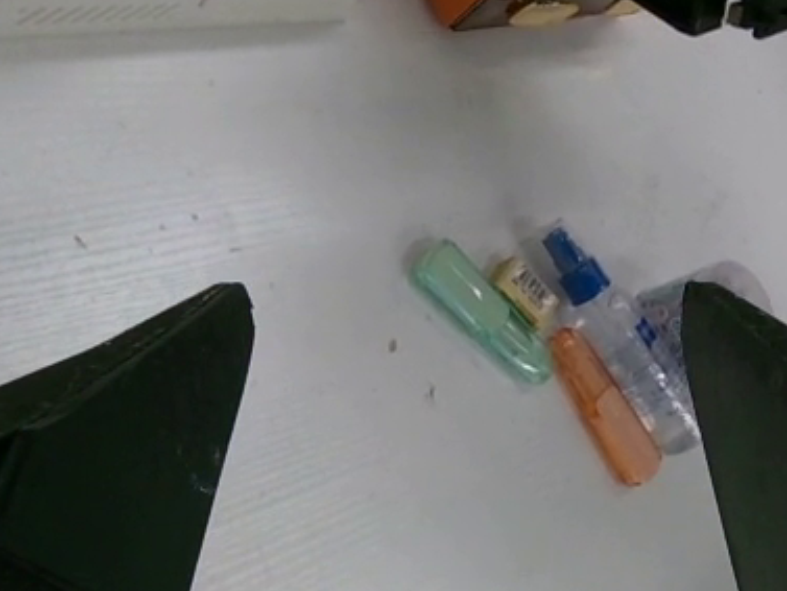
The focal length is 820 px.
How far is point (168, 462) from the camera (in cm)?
11.1
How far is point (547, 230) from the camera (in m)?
0.438
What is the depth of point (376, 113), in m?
0.396
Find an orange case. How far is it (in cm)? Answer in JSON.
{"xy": [606, 408], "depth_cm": 40.1}
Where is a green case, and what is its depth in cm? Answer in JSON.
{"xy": [477, 308], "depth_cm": 37.5}
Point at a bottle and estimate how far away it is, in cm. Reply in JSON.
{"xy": [623, 335], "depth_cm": 41.1}
